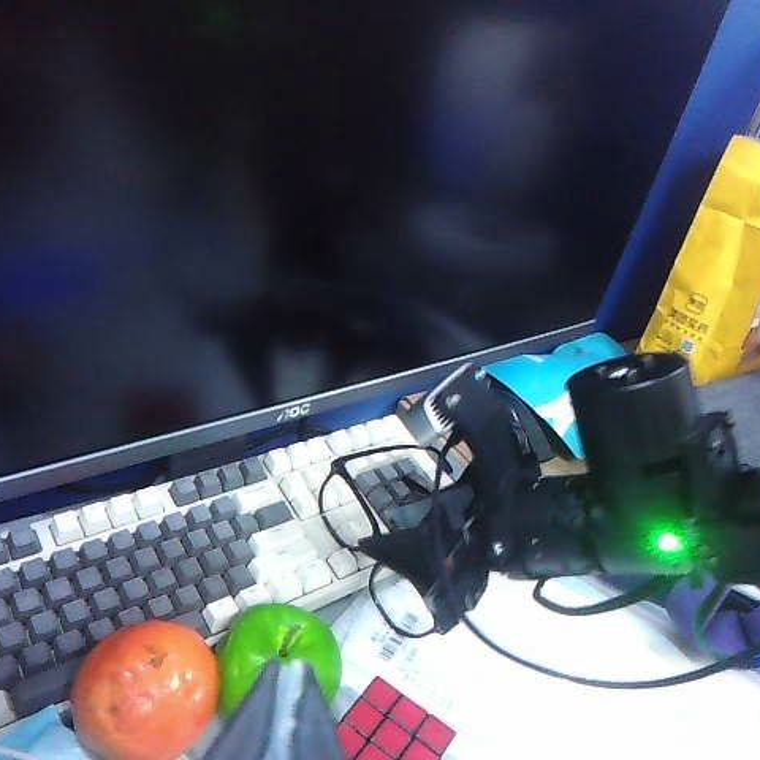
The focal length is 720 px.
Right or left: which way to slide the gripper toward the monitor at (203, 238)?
Left, no doubt.
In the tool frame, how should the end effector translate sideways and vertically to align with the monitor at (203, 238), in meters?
Shift 0.067 meters to the left and 0.026 meters down.
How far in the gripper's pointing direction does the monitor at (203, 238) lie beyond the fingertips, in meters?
About 0.266 meters.
